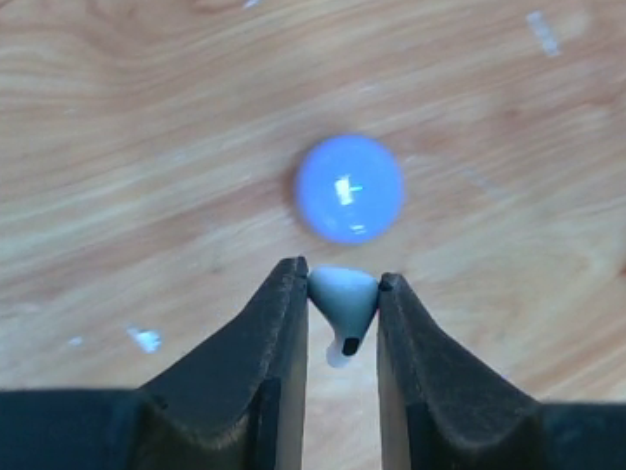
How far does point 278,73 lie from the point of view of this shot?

Around 0.313 m.

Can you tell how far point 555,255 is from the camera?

Around 0.354 m.

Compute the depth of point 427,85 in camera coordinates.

Around 0.334 m.

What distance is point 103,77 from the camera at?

Around 0.292 m.

